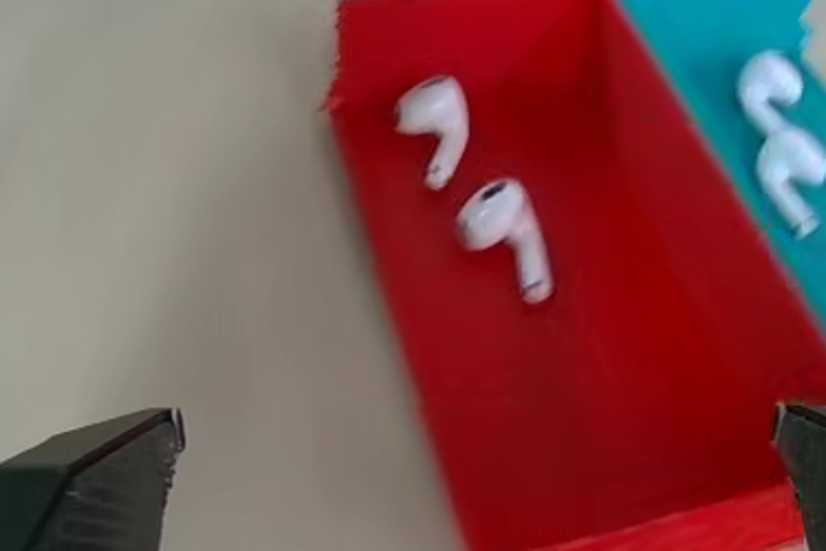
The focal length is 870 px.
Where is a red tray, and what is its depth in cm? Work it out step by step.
Position in the image: (556, 397)
Edge pixels: (397, 326), (743, 215)
Apparent span = √((743 - 397)² + (326 - 215)²) = 363 px
Physical span ≈ 9.2 cm
Depth = focal length · physical span / apparent span = 870 · 9.2 / 363 = 22.0 cm
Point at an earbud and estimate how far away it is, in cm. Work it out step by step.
Position in the image: (435, 106)
Edge pixels: (418, 87), (458, 164)
Apparent span = √((458 - 418)² + (164 - 87)²) = 87 px
Physical span ≈ 2.4 cm
Depth = focal length · physical span / apparent span = 870 · 2.4 / 87 = 24.0 cm
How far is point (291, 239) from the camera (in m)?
0.249
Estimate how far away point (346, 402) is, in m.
0.218
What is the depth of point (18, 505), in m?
0.070
